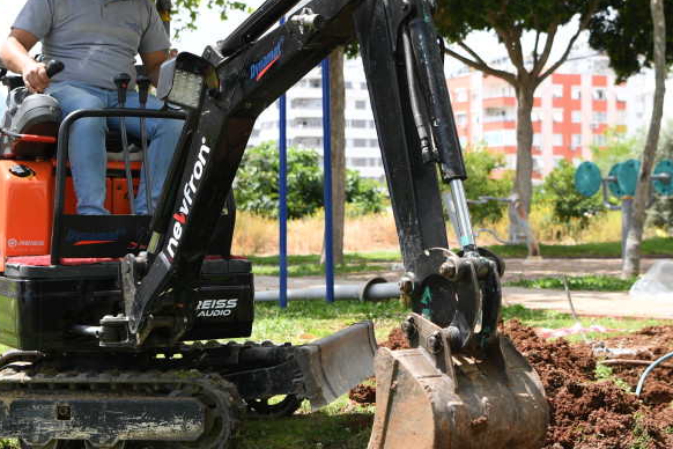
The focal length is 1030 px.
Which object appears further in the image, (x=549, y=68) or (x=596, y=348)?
(x=549, y=68)

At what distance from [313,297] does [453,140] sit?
7176 millimetres

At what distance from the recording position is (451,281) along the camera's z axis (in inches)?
118

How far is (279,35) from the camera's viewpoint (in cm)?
374

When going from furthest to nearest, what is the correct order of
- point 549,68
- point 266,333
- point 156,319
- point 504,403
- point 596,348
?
point 549,68
point 266,333
point 596,348
point 156,319
point 504,403

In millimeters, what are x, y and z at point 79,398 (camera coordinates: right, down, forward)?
(-1084, 736, 4631)

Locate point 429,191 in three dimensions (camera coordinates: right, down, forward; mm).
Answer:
(291, -103, 3215)

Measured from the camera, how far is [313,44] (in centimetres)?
365

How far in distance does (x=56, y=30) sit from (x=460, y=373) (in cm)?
304

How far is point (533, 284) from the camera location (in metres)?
12.3

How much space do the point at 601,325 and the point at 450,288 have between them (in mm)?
5192

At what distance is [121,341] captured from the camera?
460 cm

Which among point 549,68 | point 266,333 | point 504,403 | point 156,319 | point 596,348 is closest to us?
point 504,403

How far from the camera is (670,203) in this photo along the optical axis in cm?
3073

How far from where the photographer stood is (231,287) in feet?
15.6

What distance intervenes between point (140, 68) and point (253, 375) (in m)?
1.67

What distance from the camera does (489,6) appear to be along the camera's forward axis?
22.0 m

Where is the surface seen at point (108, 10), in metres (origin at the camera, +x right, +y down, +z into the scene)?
(-1.13, -1.06, 5.23)

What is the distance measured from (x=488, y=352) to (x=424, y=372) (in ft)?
0.68

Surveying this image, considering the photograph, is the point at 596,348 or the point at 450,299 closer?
the point at 450,299

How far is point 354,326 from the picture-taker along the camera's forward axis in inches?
218

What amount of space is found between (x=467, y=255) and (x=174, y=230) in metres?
1.63

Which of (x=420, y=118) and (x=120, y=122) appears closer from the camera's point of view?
(x=420, y=118)
